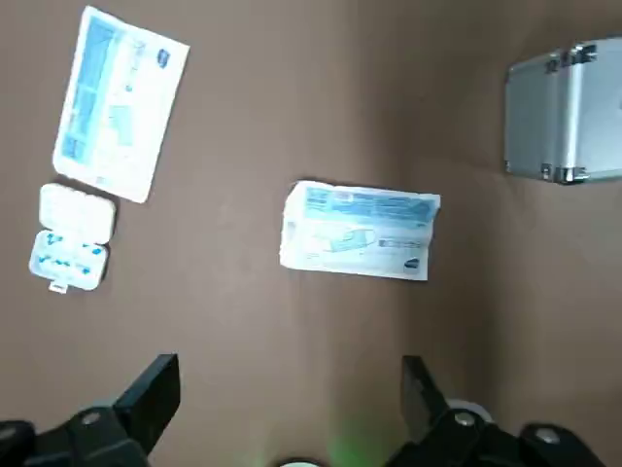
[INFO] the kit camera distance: 433 millimetres.
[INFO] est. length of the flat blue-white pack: 245 millimetres.
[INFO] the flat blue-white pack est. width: 140 millimetres.
